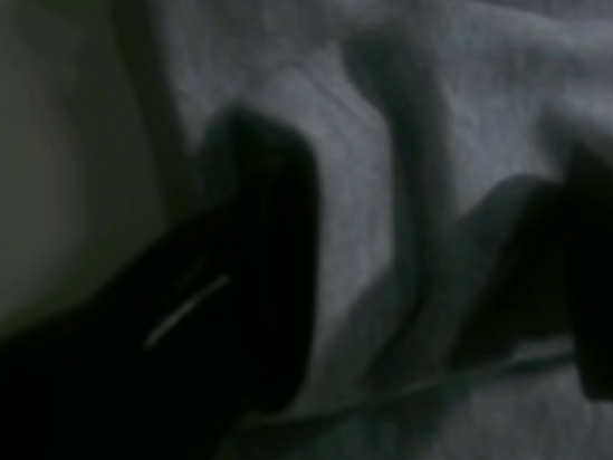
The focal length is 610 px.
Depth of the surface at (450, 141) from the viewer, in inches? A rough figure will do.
4 inches
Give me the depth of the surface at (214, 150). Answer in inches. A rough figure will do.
4 inches
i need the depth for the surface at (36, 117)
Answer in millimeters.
123 millimeters
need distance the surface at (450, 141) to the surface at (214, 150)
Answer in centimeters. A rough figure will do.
4 centimeters
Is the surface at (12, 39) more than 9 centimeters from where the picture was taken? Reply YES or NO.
YES
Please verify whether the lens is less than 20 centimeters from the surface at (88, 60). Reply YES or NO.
YES
